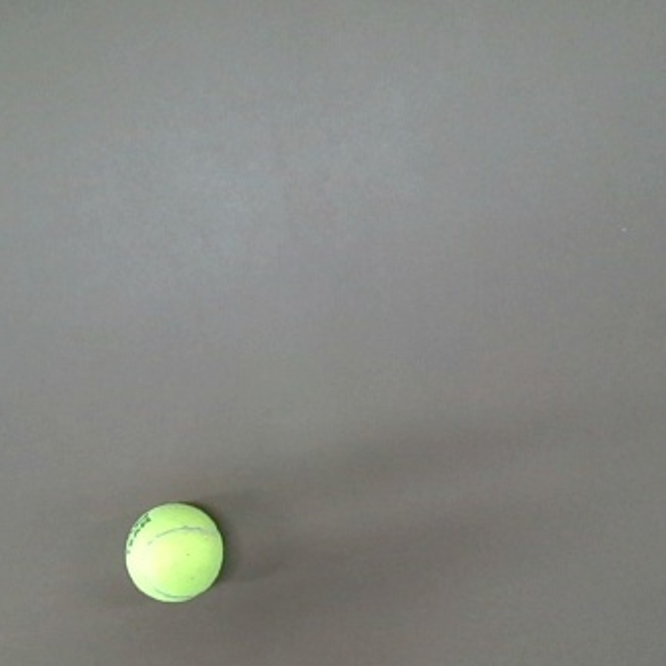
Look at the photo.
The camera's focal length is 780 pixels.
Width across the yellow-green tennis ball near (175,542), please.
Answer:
6.2 cm
